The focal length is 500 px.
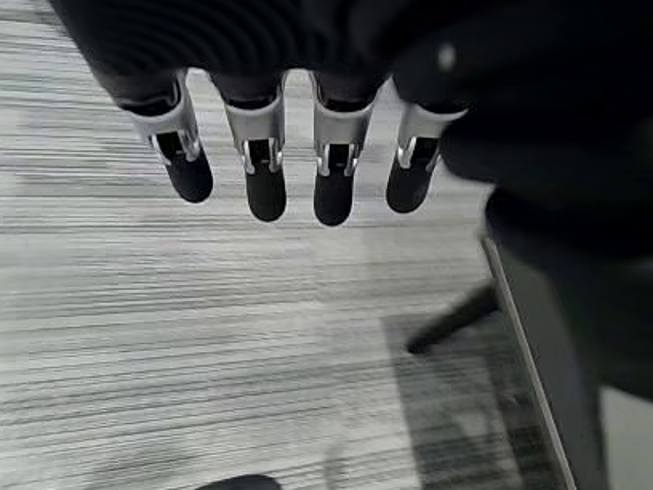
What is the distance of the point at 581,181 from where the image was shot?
75mm

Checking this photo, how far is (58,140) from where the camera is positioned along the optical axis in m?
0.634

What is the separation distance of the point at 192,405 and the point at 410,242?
0.370 metres

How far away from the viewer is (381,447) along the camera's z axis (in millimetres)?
594

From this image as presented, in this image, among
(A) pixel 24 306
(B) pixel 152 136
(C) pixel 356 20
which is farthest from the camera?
(A) pixel 24 306

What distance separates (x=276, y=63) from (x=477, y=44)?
0.034 meters

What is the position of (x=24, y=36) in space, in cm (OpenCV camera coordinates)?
(-40.9, -28.3, 67.7)

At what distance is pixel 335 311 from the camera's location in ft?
2.116

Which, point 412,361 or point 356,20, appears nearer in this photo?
point 356,20

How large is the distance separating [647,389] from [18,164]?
2.259 feet

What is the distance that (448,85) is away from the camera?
73 millimetres

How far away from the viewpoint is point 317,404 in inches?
23.31

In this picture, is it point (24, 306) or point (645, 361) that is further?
point (24, 306)

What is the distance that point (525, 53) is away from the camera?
0.064 metres

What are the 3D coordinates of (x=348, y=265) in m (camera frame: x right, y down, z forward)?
(0.030, 0.028, 0.677)

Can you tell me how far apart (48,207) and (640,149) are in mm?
653

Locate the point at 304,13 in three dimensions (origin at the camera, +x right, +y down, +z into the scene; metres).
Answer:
(-0.003, -0.032, 0.072)

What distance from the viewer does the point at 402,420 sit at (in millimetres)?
614

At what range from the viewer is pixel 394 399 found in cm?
62.2

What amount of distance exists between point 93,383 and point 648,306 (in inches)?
22.32

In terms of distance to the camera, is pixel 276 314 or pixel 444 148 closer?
pixel 444 148

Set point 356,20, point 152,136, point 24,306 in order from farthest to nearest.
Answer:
point 24,306 > point 152,136 > point 356,20

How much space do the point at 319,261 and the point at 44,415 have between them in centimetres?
36.5
